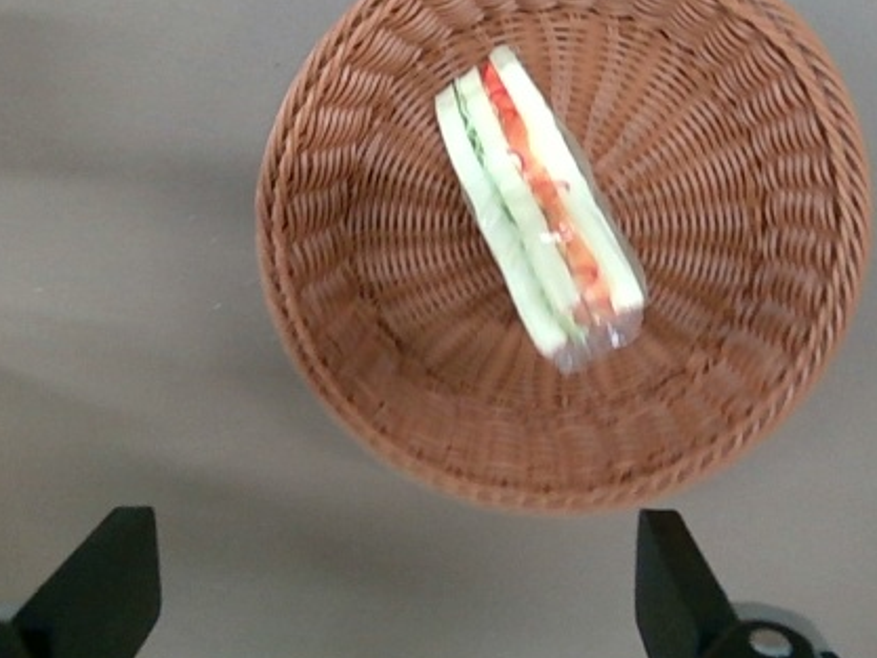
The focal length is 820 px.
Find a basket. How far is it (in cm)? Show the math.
Pixel: (703, 101)
Edge pixels: (259, 214), (867, 214)
Span in pixels = 867 - 259 = 608 px
Real span ~ 28.8 cm
Depth = focal length * real span / span in pixels = 820 * 28.8 / 608 = 38.8 cm
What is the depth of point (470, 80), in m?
0.395
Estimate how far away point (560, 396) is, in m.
0.460
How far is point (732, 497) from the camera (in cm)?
48.6
